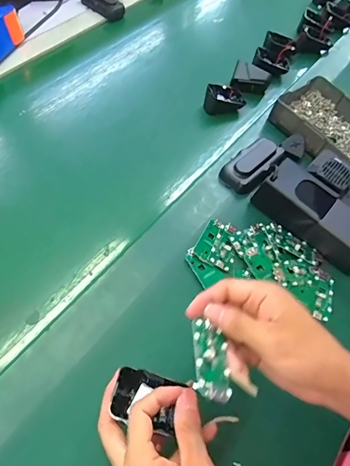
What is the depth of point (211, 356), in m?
0.283
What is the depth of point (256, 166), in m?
0.512
